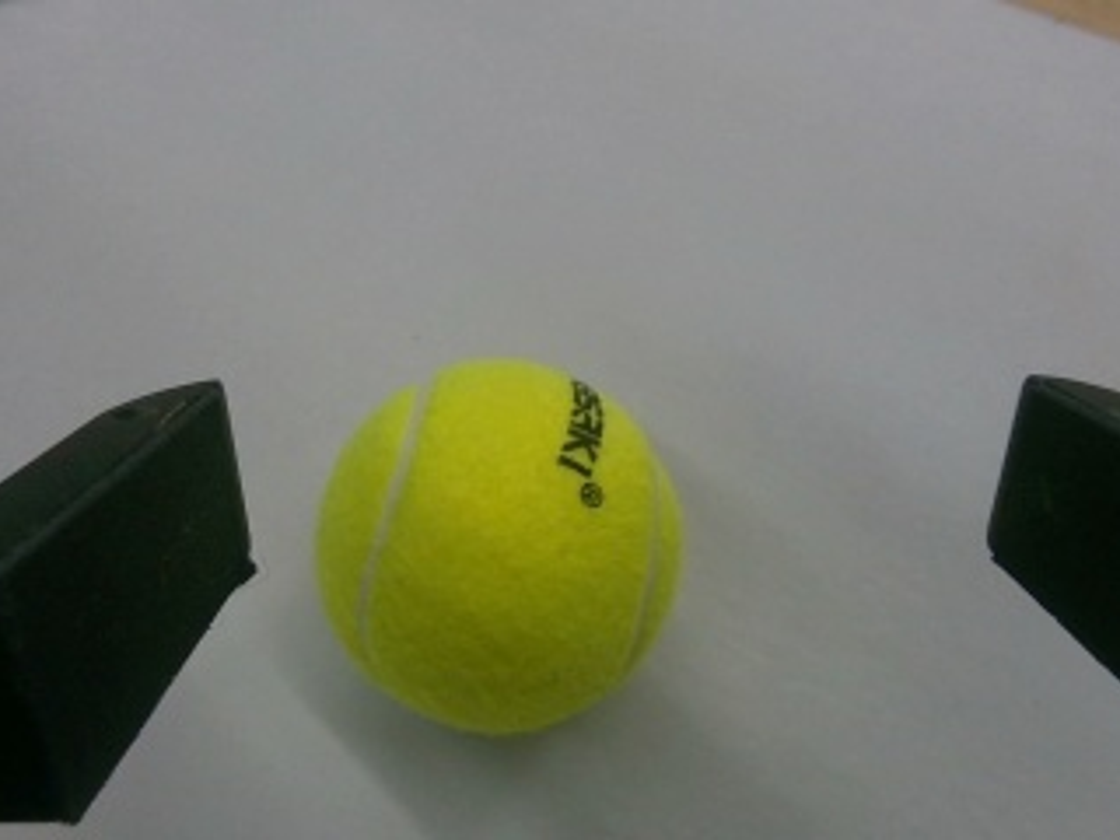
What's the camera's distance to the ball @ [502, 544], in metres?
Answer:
0.111 metres
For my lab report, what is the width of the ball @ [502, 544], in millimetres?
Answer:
61 millimetres
